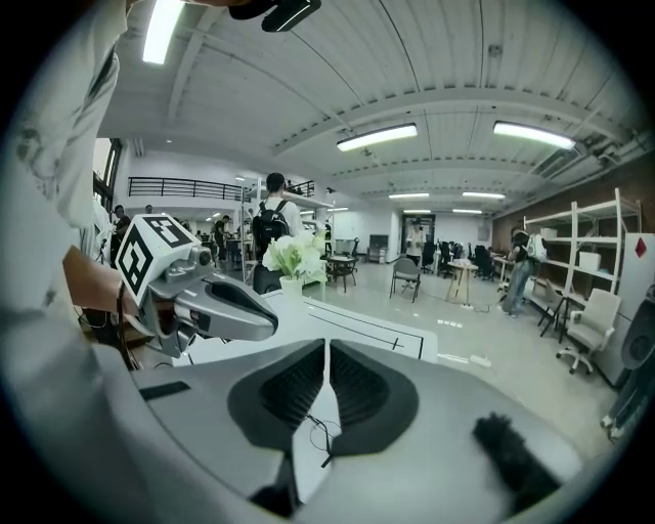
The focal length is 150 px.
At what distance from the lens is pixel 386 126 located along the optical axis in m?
1.828

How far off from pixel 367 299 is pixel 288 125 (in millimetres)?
3315

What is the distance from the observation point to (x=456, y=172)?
2.782m

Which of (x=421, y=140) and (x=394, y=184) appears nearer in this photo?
(x=421, y=140)

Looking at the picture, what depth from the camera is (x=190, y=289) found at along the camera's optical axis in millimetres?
123

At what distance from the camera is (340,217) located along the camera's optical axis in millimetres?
5382

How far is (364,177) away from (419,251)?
231.8cm

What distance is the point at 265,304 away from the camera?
179 millimetres

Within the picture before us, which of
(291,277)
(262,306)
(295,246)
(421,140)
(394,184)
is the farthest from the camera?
(394,184)

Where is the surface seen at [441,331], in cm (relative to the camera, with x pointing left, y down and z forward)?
(-144.9, 90.2, 167.0)

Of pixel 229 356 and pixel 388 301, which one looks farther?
pixel 388 301

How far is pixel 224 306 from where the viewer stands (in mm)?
132

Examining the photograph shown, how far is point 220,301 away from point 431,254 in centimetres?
560.5

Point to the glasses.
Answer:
[319,435]

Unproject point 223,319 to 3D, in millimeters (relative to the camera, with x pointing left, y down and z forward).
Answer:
(101, 54, 122)

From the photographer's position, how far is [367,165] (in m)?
3.325

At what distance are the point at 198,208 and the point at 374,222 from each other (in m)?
6.368

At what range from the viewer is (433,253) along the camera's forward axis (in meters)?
4.535
